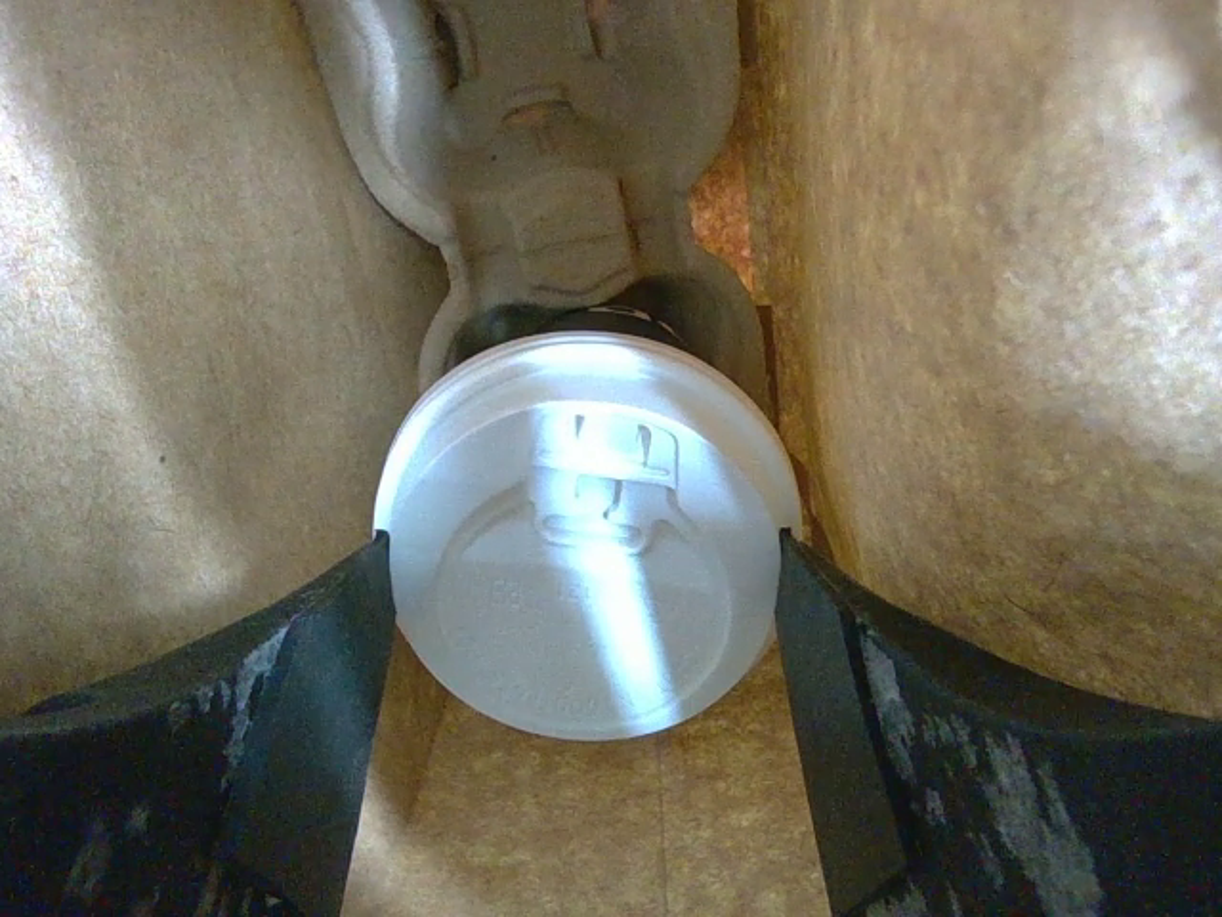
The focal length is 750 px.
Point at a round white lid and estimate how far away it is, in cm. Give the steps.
Position in the image: (587, 497)
Edges: (532, 730), (631, 339)
Apparent size = sqrt((631 - 532)^2 + (730 - 339)^2) = 403 px
True size: about 8.1 cm
Depth = focal length * true size / apparent size = 750 * 8.1 / 403 = 15.1 cm
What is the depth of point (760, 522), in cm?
14.0
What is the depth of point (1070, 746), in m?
0.05
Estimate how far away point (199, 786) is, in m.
0.08
